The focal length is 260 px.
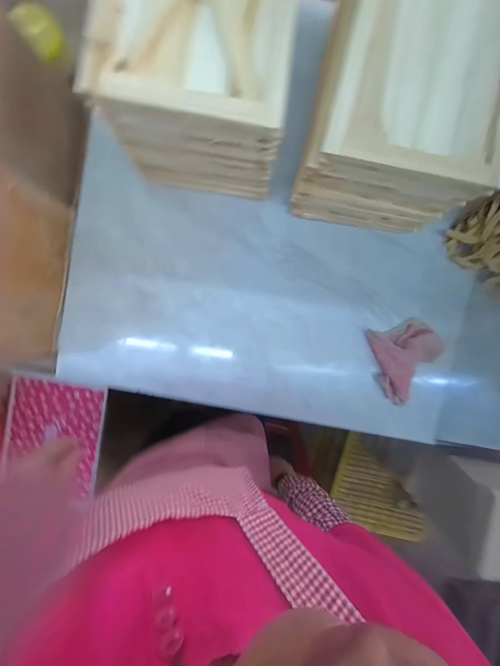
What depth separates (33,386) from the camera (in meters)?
0.80

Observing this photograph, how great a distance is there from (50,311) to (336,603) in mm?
572

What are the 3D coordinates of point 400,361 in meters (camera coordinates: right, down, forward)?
(0.288, 0.055, 0.500)

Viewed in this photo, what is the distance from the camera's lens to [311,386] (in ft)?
1.80

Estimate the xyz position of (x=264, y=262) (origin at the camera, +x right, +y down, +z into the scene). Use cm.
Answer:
(2.9, -14.1, 52.1)

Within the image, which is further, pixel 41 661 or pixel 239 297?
pixel 239 297

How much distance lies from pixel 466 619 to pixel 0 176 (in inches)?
100.45

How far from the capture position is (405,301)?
540 mm

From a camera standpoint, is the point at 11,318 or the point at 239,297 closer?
the point at 11,318

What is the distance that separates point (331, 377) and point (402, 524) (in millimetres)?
881

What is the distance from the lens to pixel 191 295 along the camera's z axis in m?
0.55

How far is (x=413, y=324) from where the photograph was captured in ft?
1.71

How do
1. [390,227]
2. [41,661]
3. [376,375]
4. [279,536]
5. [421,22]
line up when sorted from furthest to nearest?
[376,375]
[390,227]
[421,22]
[279,536]
[41,661]

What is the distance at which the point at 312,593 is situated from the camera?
0.598 ft

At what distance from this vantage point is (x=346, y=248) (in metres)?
0.50

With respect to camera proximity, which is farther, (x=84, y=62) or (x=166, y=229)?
(x=166, y=229)

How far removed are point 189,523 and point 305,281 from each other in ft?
1.43

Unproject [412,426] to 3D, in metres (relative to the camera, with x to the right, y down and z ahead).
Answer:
(0.349, 0.202, 0.561)

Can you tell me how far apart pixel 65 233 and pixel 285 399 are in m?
0.54

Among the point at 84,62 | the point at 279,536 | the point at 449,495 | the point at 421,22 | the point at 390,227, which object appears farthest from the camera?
the point at 449,495

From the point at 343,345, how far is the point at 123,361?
44.6 centimetres

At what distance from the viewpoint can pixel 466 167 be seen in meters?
0.34

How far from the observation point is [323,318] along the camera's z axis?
0.53 m
